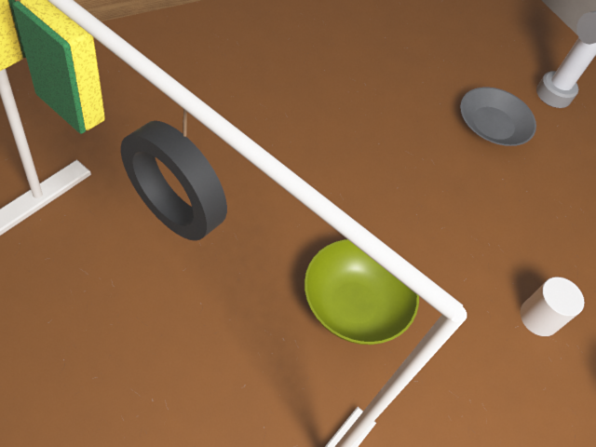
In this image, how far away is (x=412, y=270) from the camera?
41.5cm

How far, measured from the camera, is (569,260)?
0.998 metres

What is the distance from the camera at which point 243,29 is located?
1.174 meters

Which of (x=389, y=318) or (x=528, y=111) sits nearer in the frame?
(x=389, y=318)

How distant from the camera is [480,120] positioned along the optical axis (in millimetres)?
1136

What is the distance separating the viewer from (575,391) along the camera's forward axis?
0.874 m

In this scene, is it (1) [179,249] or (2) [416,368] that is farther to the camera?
(1) [179,249]

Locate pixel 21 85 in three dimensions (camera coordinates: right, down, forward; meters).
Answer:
(-0.445, -0.223, 1.015)

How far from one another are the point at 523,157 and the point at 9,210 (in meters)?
0.836

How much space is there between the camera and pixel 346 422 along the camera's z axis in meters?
0.787

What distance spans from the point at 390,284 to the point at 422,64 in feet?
1.644

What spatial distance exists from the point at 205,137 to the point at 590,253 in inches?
25.52

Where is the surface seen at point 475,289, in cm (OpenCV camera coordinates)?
(26.5, 9.8, 94.0)

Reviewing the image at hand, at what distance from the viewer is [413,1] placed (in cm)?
130.5

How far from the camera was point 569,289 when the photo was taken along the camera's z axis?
2.885 ft

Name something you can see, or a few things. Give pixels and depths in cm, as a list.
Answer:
- plate (498, 116): 114.8 cm
- sponge (60, 62): 51.8 cm
- bowl (358, 296): 89.6 cm

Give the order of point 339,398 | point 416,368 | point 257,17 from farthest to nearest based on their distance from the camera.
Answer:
point 257,17 > point 339,398 > point 416,368

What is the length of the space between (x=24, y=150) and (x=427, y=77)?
725 mm
